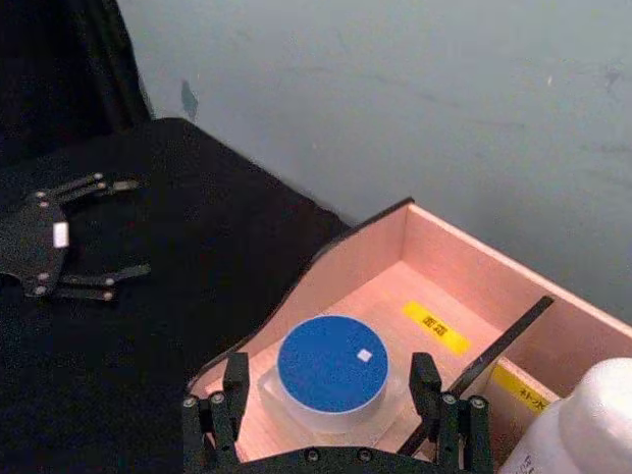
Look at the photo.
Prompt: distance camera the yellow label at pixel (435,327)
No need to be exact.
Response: about 268mm

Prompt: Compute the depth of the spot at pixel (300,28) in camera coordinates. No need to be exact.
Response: about 403mm

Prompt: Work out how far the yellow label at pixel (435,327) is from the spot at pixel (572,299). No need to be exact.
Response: about 83mm

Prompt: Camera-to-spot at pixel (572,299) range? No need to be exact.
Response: about 213mm

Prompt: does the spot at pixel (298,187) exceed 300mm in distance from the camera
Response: yes

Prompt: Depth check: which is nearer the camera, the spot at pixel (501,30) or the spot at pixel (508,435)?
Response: the spot at pixel (508,435)

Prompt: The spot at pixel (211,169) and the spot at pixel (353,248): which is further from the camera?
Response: the spot at pixel (211,169)

